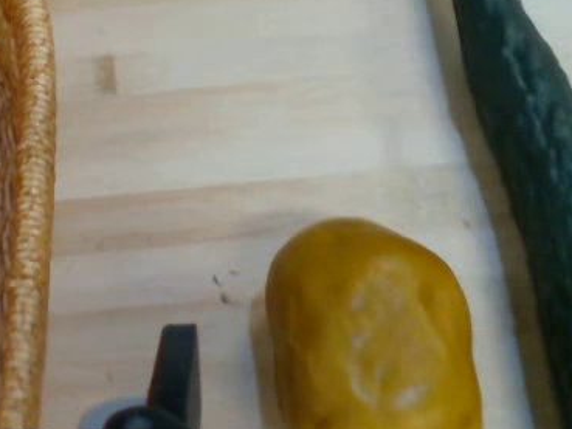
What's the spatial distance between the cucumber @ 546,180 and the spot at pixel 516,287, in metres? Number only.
0.042
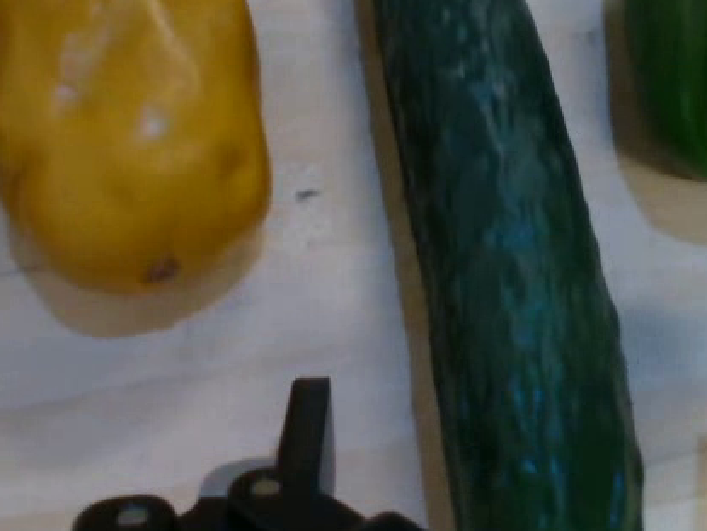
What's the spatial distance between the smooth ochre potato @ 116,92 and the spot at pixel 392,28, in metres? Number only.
0.066
